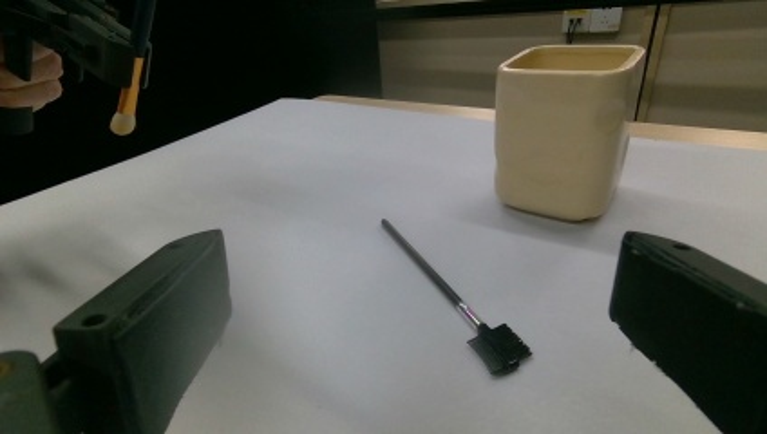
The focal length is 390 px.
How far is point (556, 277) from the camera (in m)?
0.245
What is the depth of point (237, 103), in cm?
104.6
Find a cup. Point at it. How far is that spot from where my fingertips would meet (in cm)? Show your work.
Where the fingertips would meet: pixel (413, 245), depth ≈ 11.2 cm
Cup: pixel (563, 84), depth ≈ 23.9 cm
Forward = object depth − fingertip depth = 23.9 − 11.2 = 12.7 cm
Right of the fingertips ≈ 10.2 cm
Down from the fingertips ≈ -9.0 cm
Total distance = √(forward² + right² + down²) = √(12.7² + 10.2² + (-9.0)²) = 18.6 cm
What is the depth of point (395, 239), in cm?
30.3
